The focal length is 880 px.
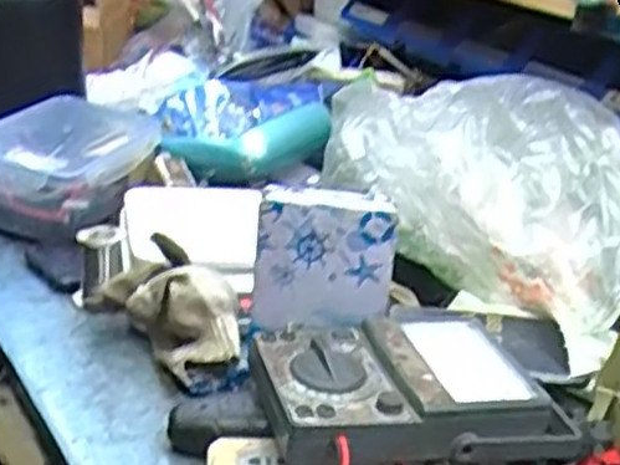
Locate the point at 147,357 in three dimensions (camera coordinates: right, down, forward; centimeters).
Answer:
(-12.4, 9.5, 67.6)

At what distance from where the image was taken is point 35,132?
0.90m

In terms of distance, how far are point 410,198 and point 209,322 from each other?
191mm

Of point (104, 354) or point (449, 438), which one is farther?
point (104, 354)

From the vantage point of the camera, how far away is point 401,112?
720mm

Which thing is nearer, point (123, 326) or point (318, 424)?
point (318, 424)

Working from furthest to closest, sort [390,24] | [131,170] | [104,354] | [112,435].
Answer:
[390,24]
[131,170]
[104,354]
[112,435]

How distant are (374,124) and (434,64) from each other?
16.39 inches

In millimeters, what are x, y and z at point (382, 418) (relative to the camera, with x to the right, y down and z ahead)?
(42, 107, 506)

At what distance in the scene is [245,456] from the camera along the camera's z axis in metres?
0.53

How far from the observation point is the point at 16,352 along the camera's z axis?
0.68m

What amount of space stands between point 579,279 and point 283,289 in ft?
0.73

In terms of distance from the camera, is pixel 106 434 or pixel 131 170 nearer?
pixel 106 434

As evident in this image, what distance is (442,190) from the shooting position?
0.68 m

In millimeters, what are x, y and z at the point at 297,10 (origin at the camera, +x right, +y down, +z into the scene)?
(-20, -350, 1389)

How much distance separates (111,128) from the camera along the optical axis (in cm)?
94.8

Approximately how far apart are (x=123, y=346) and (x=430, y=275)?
26.9cm

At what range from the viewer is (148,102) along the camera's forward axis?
45.12 inches

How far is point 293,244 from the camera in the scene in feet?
2.01

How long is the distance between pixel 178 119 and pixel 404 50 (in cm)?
35.1

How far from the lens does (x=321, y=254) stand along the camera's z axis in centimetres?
61.8

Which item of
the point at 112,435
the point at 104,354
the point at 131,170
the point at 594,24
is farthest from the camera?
the point at 131,170

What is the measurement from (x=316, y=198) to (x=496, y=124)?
0.557 ft
